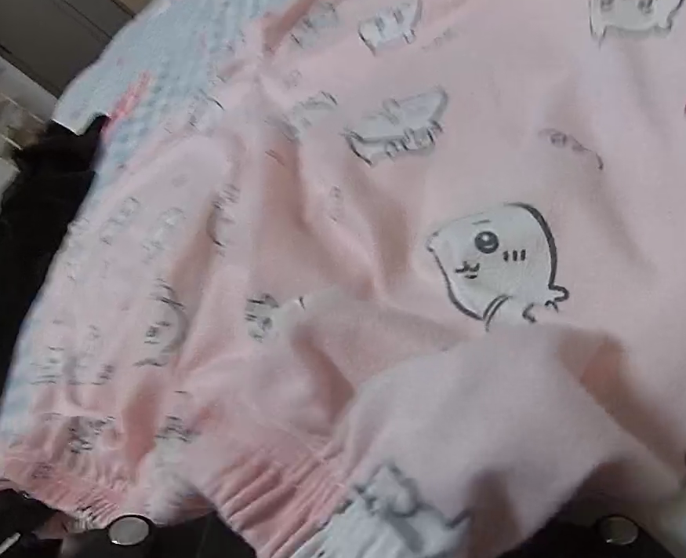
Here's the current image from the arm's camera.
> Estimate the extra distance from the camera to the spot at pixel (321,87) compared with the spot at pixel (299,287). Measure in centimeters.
9
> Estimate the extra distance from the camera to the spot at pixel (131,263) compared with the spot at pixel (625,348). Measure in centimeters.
20
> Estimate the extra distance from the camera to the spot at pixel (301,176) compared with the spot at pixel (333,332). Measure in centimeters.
7
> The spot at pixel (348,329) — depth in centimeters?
11
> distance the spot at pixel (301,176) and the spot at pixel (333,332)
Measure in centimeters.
9
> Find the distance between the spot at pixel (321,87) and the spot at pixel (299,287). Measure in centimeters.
13
